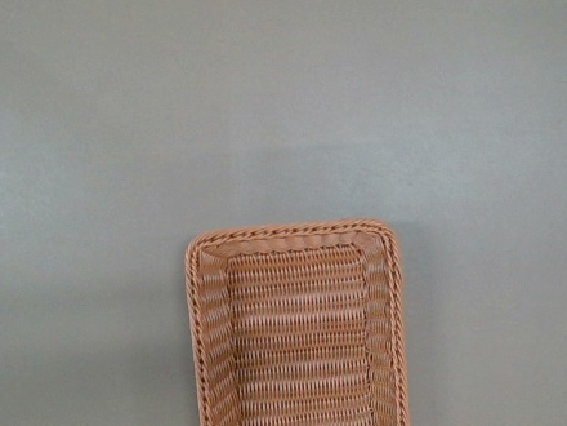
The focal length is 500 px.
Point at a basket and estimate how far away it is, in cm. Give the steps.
Location: (297, 304)
Edges: (196, 375), (403, 358)
Size in the image = √((403 - 196)² + (375 - 358)²) = 208 px
Physical size ≈ 24.2 cm
Distance from the camera = focal length · physical size / size in the image = 500 · 24.2 / 208 = 58.2 cm
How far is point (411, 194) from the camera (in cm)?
62.5
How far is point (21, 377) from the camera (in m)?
0.63
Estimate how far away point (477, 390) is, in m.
0.65
